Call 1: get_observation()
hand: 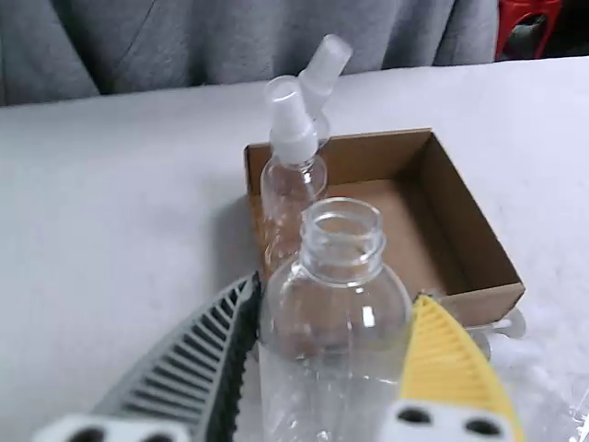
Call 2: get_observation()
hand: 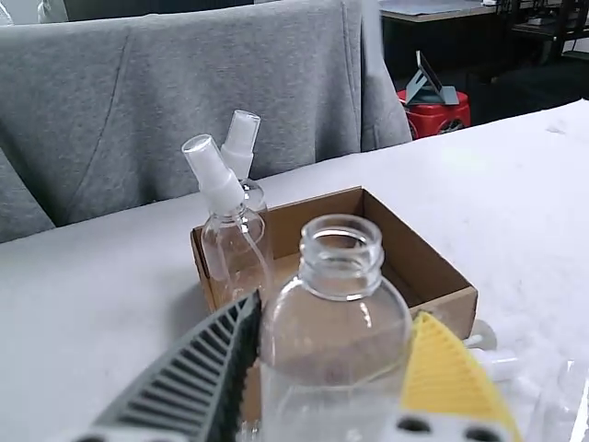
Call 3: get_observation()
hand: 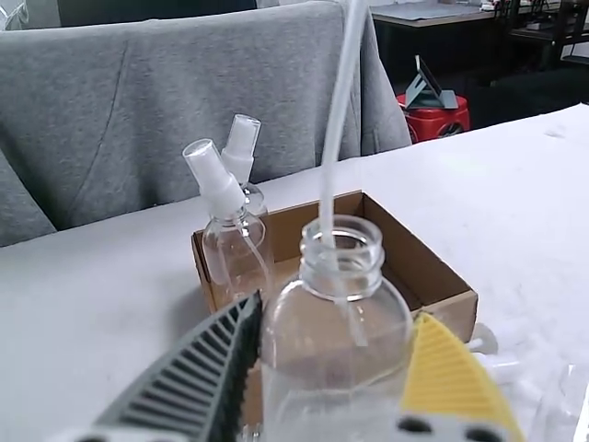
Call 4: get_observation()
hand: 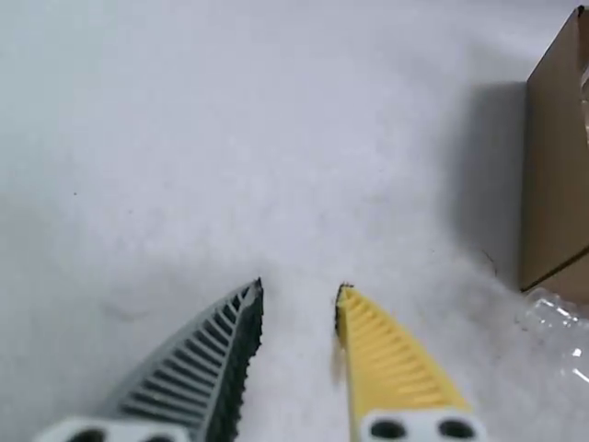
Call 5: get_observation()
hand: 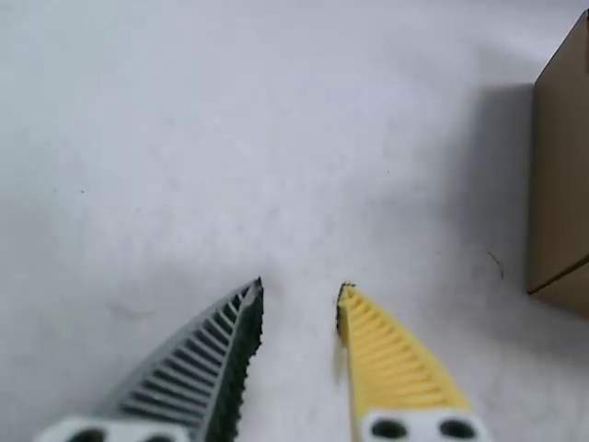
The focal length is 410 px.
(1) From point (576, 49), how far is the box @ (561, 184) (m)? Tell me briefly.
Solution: Roughly 0.080 meters in a straight line.
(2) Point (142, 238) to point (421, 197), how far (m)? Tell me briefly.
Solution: I get 0.131 meters.
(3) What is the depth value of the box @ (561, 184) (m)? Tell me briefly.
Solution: Approximately 0.180 meters.
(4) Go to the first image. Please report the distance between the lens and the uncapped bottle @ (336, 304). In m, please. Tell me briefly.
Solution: Maybe 0.110 meters.
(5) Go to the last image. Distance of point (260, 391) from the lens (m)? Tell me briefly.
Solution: Its depth is about 0.148 meters.
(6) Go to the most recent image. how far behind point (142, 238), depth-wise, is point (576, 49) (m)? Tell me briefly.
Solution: Close to 0.033 meters.
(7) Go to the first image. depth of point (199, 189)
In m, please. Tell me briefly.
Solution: Somewhere near 0.368 meters.
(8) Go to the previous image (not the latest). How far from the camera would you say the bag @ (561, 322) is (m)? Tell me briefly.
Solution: Its depth is about 0.175 meters.
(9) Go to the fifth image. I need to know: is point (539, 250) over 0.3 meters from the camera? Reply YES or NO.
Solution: NO
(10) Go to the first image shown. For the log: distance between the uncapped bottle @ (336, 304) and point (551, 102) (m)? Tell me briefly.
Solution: It's about 0.513 meters.
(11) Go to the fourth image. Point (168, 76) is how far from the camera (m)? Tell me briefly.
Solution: Estimated at 0.230 meters.
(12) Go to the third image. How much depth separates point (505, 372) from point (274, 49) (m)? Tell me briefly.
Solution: Depth difference is 0.189 meters.
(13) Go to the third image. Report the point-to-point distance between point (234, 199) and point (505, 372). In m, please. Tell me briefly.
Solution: 0.193 meters
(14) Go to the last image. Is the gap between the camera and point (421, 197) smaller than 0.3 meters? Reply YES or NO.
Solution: YES
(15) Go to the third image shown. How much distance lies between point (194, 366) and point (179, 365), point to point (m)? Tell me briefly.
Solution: Approximately 0.003 meters.
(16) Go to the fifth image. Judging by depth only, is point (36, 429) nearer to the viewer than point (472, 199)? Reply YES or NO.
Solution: YES
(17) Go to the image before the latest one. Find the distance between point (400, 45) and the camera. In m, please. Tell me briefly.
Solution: Its depth is about 0.268 meters.
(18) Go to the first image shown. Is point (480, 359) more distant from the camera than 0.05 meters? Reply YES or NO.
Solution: YES
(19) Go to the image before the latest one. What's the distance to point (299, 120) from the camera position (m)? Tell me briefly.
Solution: 0.223 meters or so.
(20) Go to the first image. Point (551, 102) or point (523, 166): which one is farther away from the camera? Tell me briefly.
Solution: Point (551, 102) is farther.
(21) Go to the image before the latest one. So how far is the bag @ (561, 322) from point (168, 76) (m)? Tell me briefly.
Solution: ~0.226 meters
